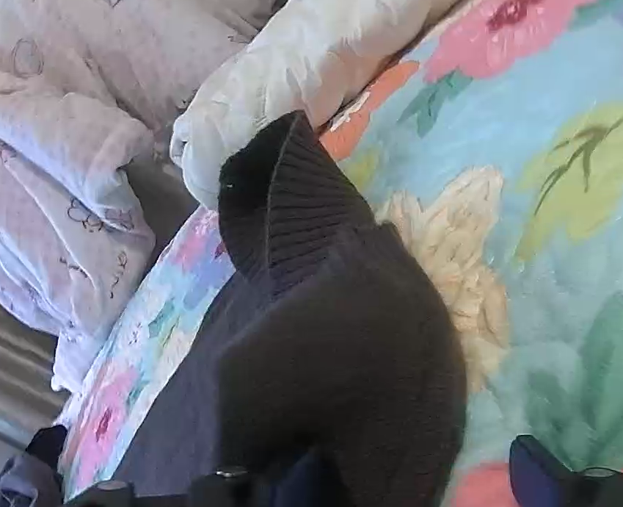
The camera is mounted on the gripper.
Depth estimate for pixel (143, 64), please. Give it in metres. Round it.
Approximately 0.86 m.
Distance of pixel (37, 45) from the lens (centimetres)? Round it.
Approximately 87 cm.
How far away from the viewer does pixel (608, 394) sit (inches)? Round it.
Approximately 4 in.
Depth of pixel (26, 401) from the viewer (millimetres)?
Approximately 1358 mm.
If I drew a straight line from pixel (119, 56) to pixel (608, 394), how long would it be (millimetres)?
Approximately 941 mm.
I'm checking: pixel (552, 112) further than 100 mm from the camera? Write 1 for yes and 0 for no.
1
